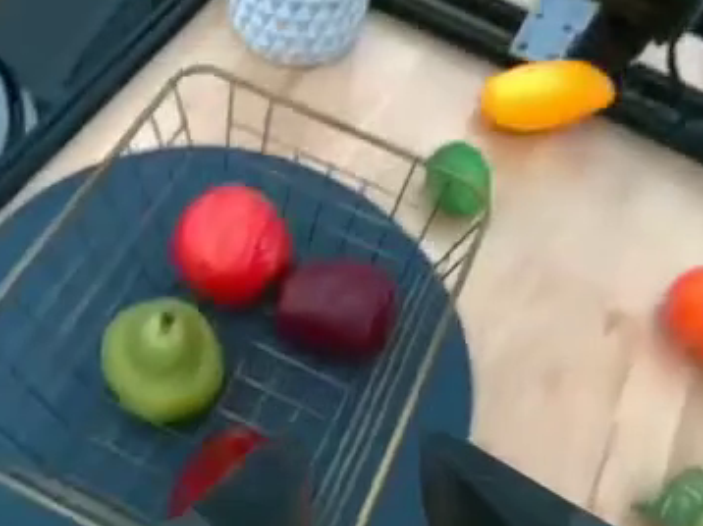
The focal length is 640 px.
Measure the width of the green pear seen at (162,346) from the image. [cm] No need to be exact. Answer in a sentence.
Width-wise, the green pear seen at (162,346) comes in at 8 cm.
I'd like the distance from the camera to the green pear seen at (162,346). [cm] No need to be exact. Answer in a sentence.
The green pear seen at (162,346) sits 38 cm from the camera.
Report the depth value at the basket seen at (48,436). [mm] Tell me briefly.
The basket seen at (48,436) sits 415 mm from the camera.
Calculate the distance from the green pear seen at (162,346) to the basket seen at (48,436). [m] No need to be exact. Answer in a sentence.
The estimated distance from the basket seen at (48,436) to the green pear seen at (162,346) is 0.11 m.
